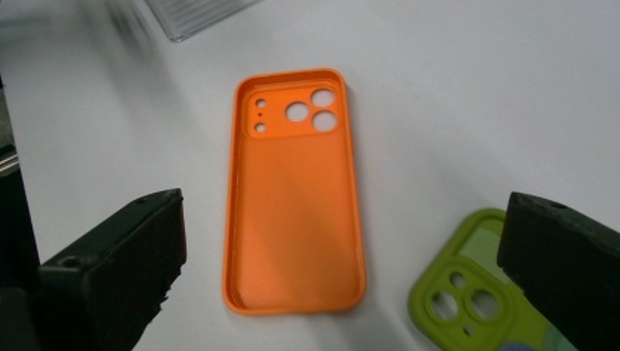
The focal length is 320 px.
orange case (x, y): (x=295, y=197)
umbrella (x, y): no umbrella in this image
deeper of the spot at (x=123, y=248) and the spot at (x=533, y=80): spot at (x=533, y=80)
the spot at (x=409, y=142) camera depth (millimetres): 199
